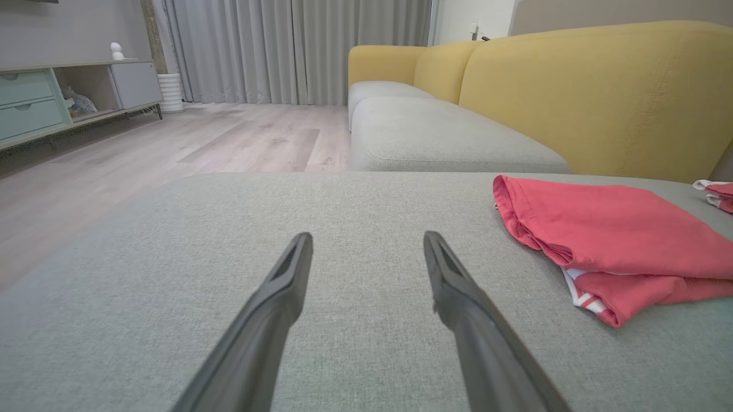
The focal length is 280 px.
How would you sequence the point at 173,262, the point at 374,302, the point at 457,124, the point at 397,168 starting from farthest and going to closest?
1. the point at 457,124
2. the point at 397,168
3. the point at 173,262
4. the point at 374,302

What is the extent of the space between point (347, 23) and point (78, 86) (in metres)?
2.583

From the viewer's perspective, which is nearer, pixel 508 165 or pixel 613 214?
pixel 613 214

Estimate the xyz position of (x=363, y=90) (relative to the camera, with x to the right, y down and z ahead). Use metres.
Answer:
(-0.023, -0.929, 2.019)

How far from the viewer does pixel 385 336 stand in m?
0.191

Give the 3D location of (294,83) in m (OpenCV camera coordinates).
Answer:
(-0.888, -1.664, 3.419)

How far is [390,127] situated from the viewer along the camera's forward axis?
2.770 ft

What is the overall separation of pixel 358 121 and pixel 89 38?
2.511 meters

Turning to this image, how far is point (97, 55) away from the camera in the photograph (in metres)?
2.091

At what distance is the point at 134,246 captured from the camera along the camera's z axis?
10.75 inches

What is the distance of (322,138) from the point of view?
210.9 cm

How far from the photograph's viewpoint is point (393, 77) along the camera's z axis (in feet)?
8.809

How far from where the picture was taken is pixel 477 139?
750 mm

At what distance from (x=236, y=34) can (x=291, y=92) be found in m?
0.854

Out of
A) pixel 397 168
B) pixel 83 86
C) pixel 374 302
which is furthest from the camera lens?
pixel 83 86

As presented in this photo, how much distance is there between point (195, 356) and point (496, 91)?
136.3 centimetres

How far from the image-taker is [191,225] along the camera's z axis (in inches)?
11.95

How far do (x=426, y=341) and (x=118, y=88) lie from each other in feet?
9.156

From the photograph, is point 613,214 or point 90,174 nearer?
point 613,214

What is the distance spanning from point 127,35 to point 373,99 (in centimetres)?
264.7

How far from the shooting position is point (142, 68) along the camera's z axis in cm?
221.1

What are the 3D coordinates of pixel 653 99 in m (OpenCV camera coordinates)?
(0.628, -0.262, 0.576)

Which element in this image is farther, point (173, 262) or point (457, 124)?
point (457, 124)
